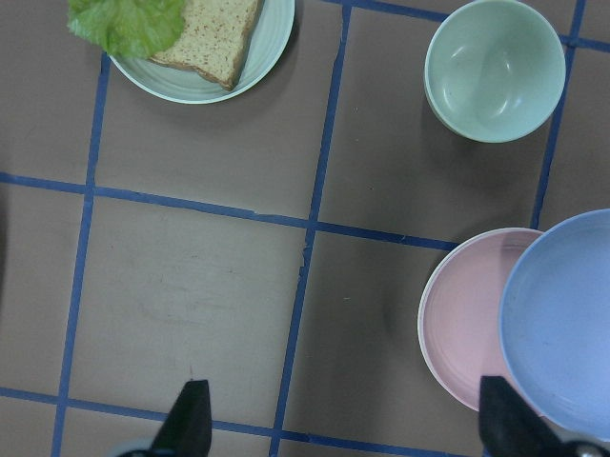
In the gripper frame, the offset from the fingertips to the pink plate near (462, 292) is 15 cm to the right, 5 cm down and 32 cm forward.
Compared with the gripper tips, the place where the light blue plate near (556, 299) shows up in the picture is higher.
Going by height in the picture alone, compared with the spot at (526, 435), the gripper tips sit higher.
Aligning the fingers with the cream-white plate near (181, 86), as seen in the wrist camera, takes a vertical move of 17 cm up.
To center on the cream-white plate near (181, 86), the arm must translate left.
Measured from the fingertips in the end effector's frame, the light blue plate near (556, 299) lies 25 cm to the right, 5 cm down and 30 cm forward.
